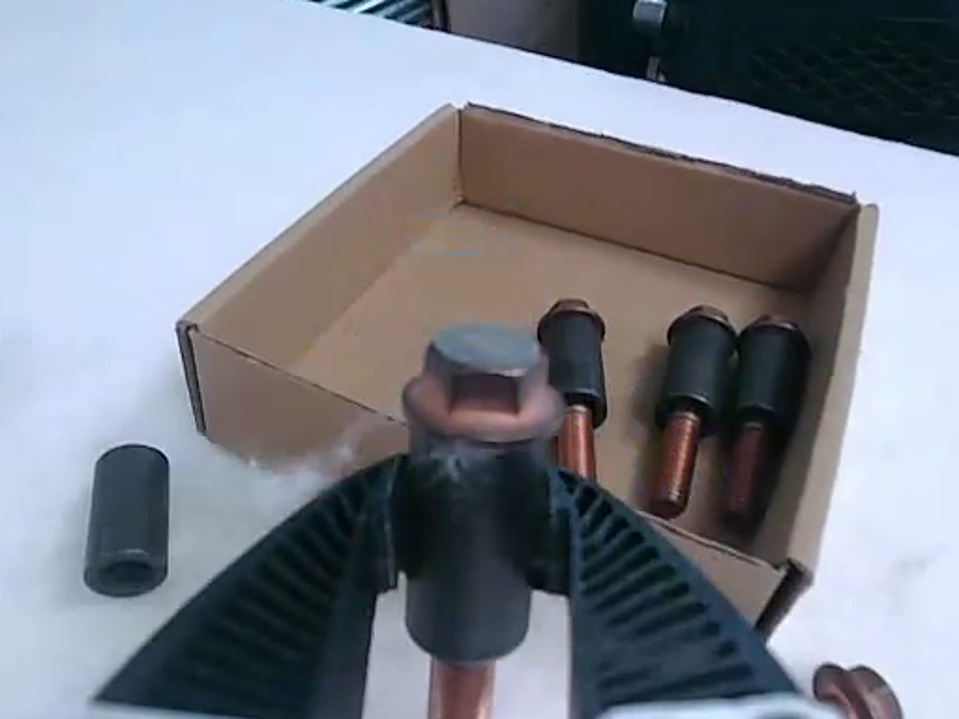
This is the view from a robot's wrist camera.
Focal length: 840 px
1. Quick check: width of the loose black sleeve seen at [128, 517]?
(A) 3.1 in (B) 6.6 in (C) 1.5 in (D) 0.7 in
D
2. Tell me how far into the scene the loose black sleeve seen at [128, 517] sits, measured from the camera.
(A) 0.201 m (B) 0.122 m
A
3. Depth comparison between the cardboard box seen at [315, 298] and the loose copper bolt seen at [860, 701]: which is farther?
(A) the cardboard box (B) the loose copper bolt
A
